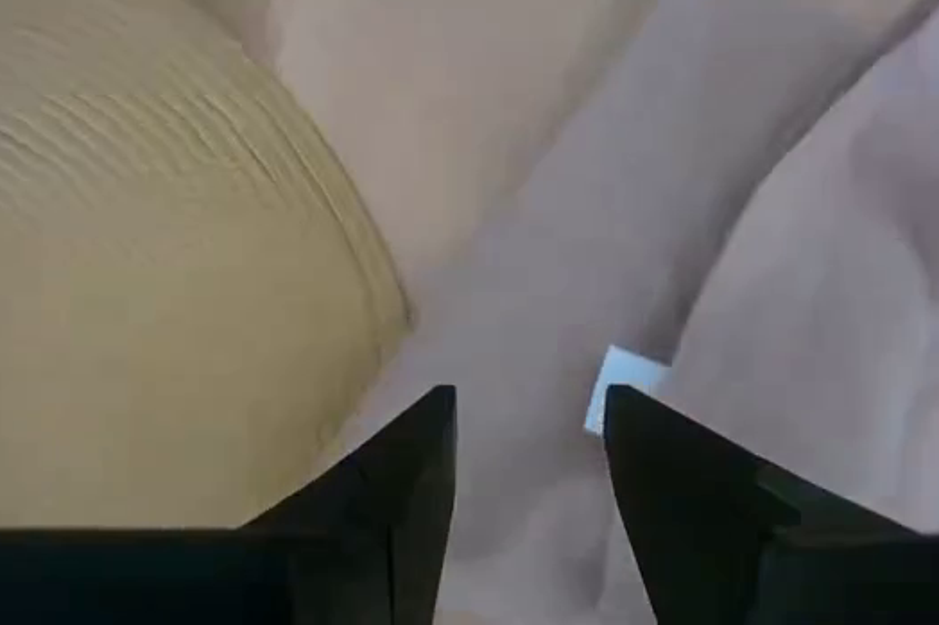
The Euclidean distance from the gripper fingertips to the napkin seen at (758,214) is 11.2cm.
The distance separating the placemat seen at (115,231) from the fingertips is 13.6cm.
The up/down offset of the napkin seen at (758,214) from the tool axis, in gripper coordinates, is 2.0cm up.
